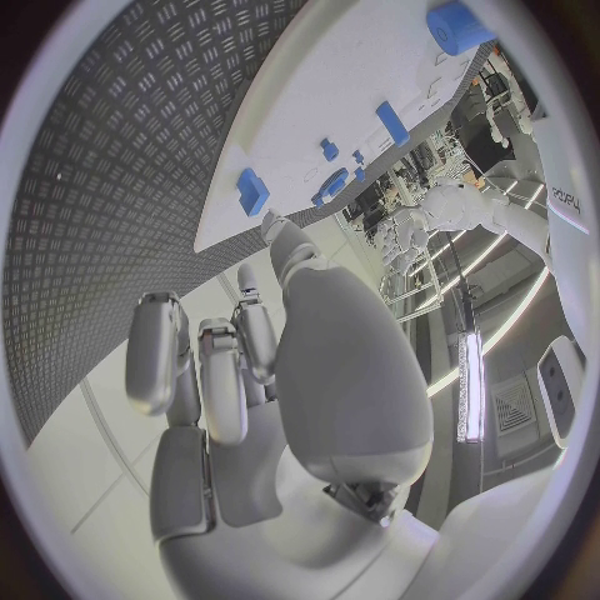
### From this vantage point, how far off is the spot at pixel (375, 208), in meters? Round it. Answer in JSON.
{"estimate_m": 1.75}

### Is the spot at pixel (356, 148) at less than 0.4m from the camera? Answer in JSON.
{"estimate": true}

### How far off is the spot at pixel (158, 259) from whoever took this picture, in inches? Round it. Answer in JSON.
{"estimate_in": 5}

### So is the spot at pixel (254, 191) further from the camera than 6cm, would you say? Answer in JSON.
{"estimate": true}

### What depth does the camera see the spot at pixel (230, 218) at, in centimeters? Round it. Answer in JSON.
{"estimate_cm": 17}

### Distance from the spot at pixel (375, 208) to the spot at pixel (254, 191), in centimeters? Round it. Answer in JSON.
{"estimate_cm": 207}

